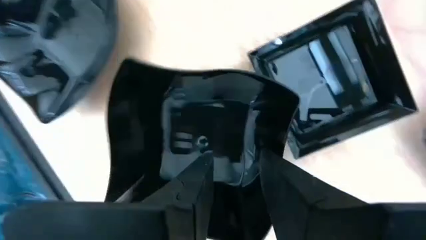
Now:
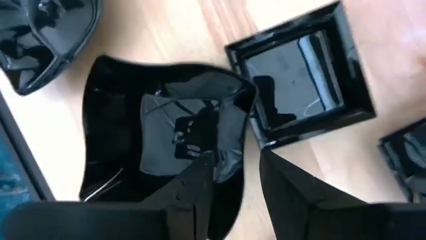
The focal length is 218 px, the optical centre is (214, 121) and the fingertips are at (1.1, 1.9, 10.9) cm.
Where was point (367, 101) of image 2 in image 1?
[404, 95]
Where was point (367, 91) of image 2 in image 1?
[405, 84]
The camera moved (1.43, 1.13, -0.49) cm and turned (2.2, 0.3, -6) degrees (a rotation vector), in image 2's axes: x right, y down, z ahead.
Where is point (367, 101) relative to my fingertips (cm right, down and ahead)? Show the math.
Same point in image 1: (404, 95)
Lens distortion: small
Without the rotation = (404, 95) rotated by (-2.2, -0.3, 6) degrees = (403, 123)
Parallax in x = 403 - 367 = 36 px
Pixels from centre = 403 - 214 = 189 px
Depth = (focal length * move right - pixels from centre * move ahead) / parallax = (218 * 1.43 - 189 * (-0.49)) / 36 = (311.74 - (-92.61)) / 36 = 404.35 / 36 = 11.2 cm
Right of the camera ≈ 8.0 cm
Down from the camera ≈ -1.1 cm
Offset = (right, down, depth) - fingertips = (8.0, -1.1, 11.2) - (1.1, 1.9, 10.9) = (6.9, -3.0, 0.3) cm
If I closed now, would that point be between the fingertips? no
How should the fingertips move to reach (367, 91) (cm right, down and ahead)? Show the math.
Same point in image 1: (405, 84)
Lens distortion: small
Without the rotation = (405, 84) rotated by (-2.2, -0.3, 6) degrees = (405, 113)
Parallax in x = 405 - 367 = 38 px
Pixels from centre = 405 - 214 = 191 px
Depth = (focal length * move right - pixels from centre * move ahead) / parallax = (218 * 1.43 - 191 * (-0.49)) / 38 = (311.74 - (-93.59)) / 38 = 405.33 / 38 = 10.7 cm
Right of the camera ≈ 7.7 cm
Down from the camera ≈ -1.5 cm
Offset = (right, down, depth) - fingertips = (7.7, -1.5, 10.7) - (1.1, 1.9, 10.9) = (6.6, -3.4, -0.2) cm
If I closed now, would that point be between the fingertips? no
